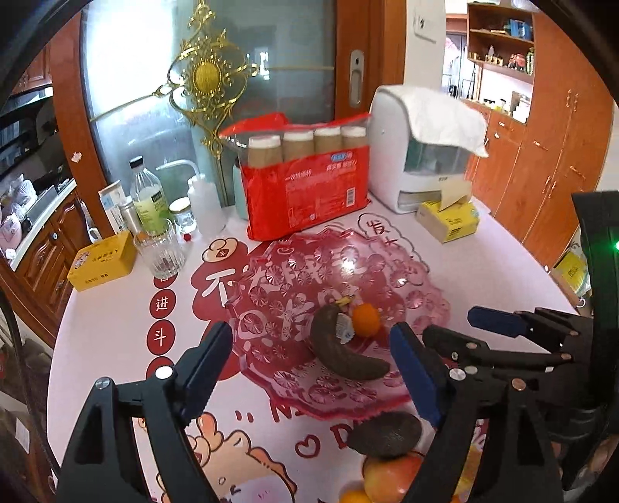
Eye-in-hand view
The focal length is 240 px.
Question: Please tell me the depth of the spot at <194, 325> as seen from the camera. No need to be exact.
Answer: About 13 inches

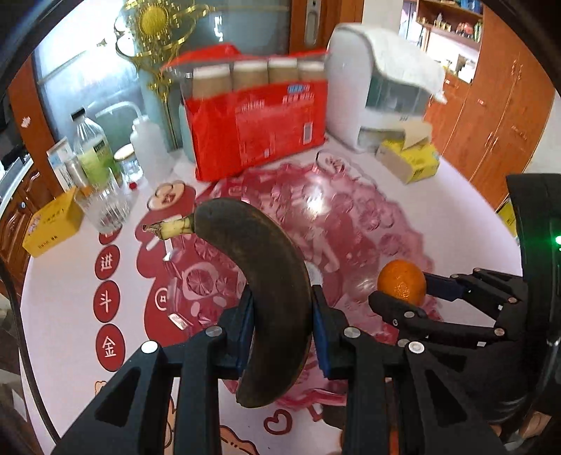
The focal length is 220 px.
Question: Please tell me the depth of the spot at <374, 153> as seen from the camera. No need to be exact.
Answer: About 17 inches

